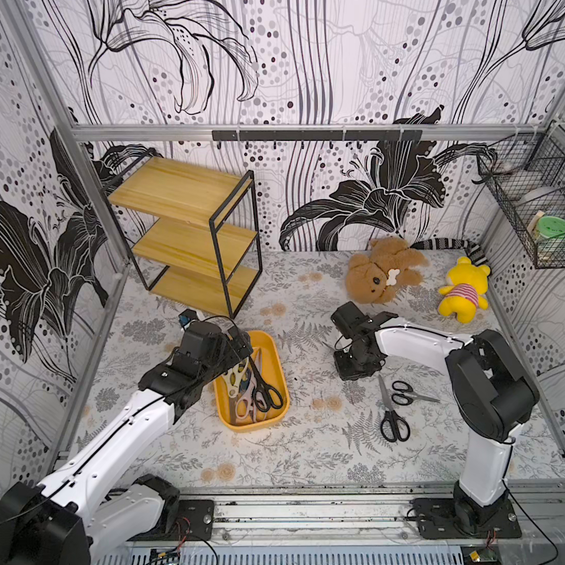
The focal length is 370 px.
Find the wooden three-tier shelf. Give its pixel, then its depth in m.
(185, 225), 0.817 m
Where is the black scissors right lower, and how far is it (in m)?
(393, 426), 0.873 m
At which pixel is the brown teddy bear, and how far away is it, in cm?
(374, 277), 103.5 cm
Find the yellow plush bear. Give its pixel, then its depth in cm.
(468, 283), 106.3 cm
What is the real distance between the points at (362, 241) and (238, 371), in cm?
60.8
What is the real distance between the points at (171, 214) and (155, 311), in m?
0.373
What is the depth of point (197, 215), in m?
0.824
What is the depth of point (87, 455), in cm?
45.9
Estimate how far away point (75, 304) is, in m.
1.007
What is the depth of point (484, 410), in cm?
50.2
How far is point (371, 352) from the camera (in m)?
0.730
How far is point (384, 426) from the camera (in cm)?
87.5
